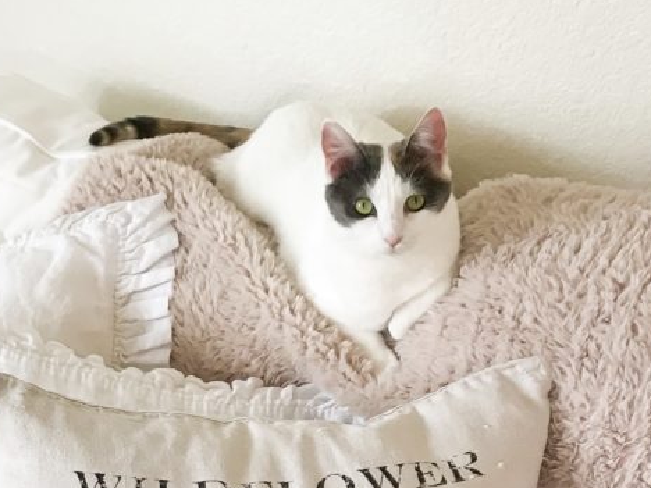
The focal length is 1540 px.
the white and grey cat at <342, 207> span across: 0.7 feet
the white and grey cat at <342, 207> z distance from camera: 5.2 feet
